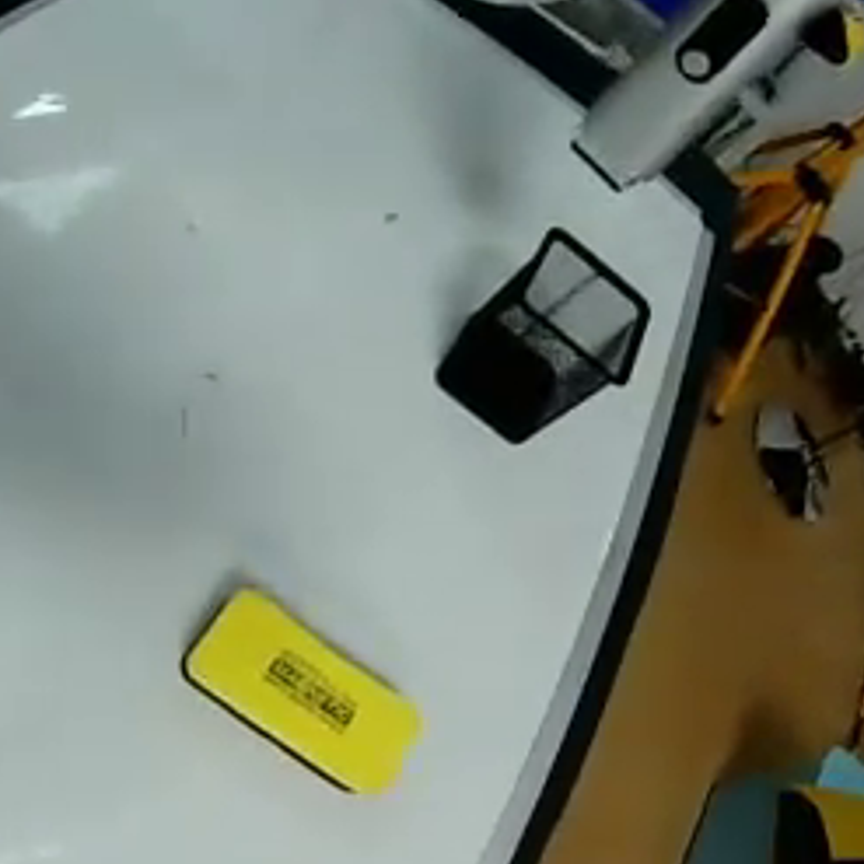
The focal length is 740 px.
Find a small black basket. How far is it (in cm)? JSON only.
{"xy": [550, 341], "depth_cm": 37.7}
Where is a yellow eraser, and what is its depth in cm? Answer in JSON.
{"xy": [257, 659], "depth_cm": 32.4}
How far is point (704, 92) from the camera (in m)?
0.277
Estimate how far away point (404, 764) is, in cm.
35.8
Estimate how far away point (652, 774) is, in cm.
136.6
